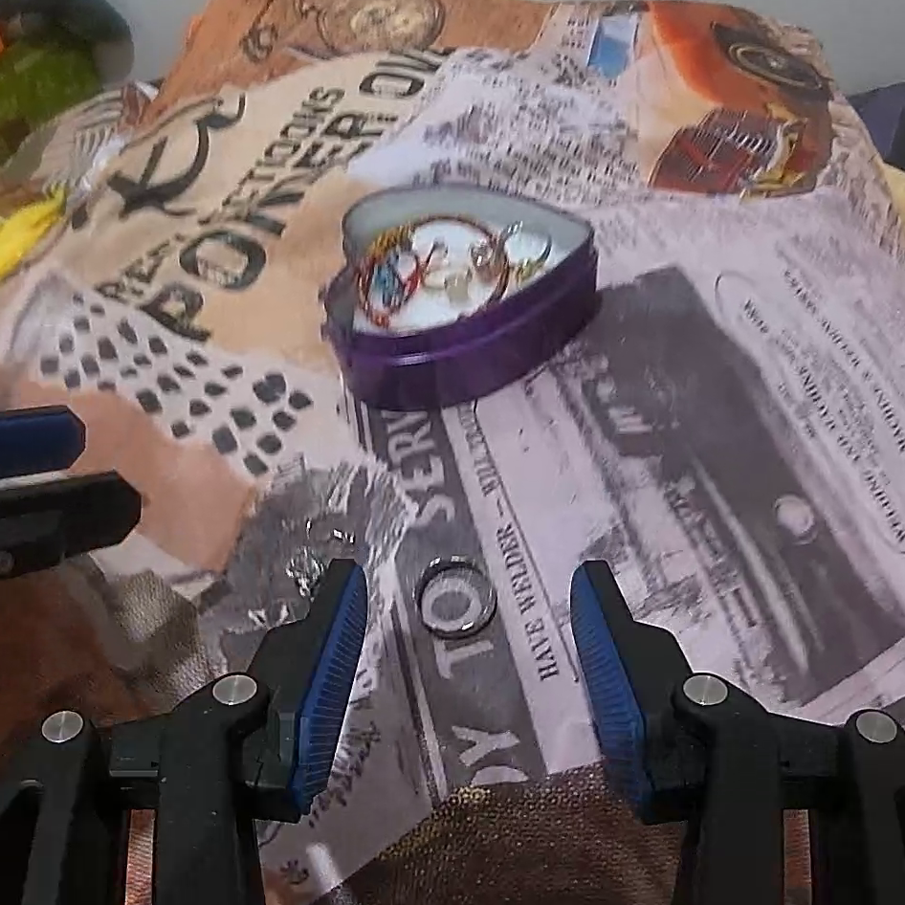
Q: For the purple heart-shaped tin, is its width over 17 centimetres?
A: no
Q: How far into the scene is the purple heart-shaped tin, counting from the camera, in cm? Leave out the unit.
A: 19.0
